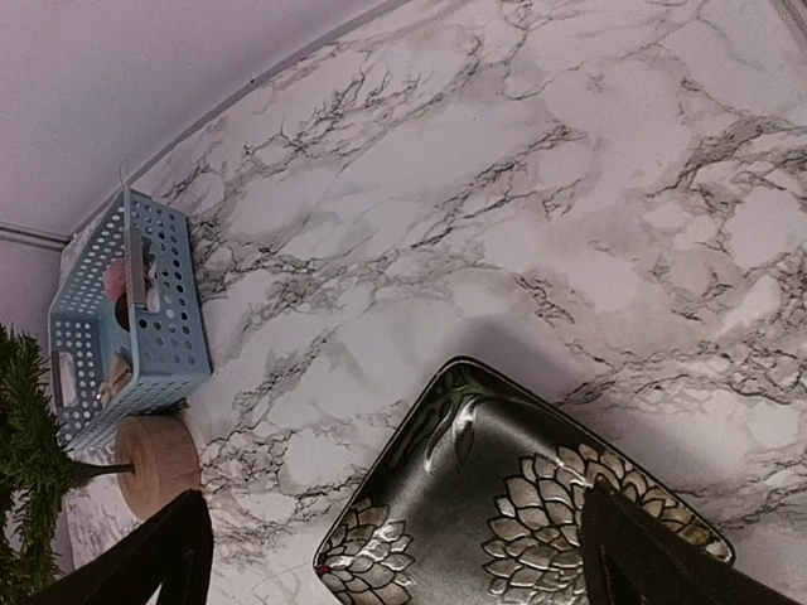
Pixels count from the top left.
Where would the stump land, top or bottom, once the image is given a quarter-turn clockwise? Top.
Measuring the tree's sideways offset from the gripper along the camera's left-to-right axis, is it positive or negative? Negative.
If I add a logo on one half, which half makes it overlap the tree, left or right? Left.
